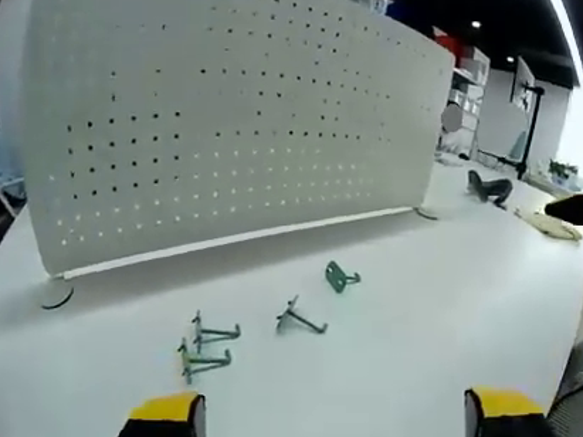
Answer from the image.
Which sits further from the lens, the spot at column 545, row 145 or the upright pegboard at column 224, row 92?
spot at column 545, row 145

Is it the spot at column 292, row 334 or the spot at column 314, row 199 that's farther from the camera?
spot at column 314, row 199

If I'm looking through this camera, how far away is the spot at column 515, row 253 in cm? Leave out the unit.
48.9

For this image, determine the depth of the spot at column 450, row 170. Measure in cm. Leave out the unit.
123.9

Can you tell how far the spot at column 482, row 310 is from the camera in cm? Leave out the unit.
31.2

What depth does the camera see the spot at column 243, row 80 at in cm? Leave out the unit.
33.7

